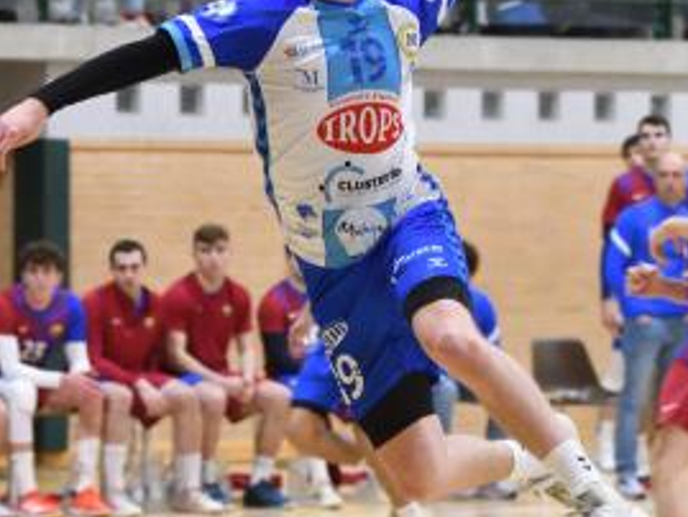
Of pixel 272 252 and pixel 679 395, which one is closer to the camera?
pixel 679 395

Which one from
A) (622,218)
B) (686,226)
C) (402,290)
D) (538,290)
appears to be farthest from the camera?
(538,290)

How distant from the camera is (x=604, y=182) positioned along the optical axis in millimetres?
25112

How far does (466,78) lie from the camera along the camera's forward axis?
24.2m

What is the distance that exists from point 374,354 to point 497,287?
14.7 meters

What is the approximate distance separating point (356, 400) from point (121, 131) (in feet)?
43.4

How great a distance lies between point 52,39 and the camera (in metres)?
22.1

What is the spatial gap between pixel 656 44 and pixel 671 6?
367 mm

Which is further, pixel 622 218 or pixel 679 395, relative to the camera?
pixel 622 218

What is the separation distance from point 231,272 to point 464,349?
1410 centimetres

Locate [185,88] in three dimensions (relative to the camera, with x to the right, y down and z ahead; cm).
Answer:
(-120, -129, 2334)

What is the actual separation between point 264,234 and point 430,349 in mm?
14276

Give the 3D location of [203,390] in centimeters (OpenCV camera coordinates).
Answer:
(-87, 81, 1903)

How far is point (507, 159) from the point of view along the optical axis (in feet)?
80.8

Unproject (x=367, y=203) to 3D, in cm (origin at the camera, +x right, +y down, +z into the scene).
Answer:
(7, -18, 984)

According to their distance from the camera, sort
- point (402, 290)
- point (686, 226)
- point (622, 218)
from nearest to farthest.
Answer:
1. point (402, 290)
2. point (686, 226)
3. point (622, 218)

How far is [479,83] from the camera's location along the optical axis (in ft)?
79.7

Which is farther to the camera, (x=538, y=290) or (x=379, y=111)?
(x=538, y=290)

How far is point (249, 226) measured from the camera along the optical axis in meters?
23.6

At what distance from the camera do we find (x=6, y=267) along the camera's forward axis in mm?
22841

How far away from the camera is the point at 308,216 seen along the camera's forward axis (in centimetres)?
988

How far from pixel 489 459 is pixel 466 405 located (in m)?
13.1

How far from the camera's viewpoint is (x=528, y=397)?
9778 millimetres
